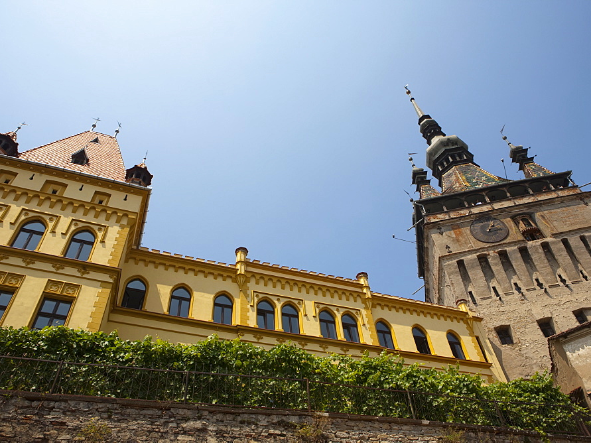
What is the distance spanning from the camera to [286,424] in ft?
37.6

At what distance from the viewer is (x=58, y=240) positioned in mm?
16752

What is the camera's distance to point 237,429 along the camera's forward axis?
1100 centimetres

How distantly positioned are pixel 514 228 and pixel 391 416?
2636 centimetres

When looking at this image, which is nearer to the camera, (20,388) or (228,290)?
(20,388)

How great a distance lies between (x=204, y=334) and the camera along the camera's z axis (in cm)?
1757

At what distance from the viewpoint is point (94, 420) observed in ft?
33.1

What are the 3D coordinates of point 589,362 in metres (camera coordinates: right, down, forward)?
(10.87, 5.22, 17.12)

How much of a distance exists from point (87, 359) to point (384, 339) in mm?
13864

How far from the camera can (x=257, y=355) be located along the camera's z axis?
13307 millimetres

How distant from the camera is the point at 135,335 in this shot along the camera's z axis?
1652 centimetres

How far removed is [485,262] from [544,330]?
651 centimetres

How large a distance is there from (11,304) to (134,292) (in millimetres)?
4870

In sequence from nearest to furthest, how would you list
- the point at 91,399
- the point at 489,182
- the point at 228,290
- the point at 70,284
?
1. the point at 91,399
2. the point at 70,284
3. the point at 228,290
4. the point at 489,182

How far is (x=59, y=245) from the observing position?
16.6 meters

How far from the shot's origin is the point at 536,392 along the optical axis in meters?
15.8

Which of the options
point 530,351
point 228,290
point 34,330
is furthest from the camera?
point 530,351

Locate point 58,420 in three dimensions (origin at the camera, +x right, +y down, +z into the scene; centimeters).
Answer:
(-513, 431, 986)

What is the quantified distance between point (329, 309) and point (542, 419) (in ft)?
30.8

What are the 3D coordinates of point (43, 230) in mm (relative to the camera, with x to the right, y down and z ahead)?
(-9430, 337, 17056)

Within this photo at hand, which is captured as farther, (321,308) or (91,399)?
(321,308)

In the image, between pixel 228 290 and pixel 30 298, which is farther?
pixel 228 290

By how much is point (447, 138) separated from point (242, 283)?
42.6m
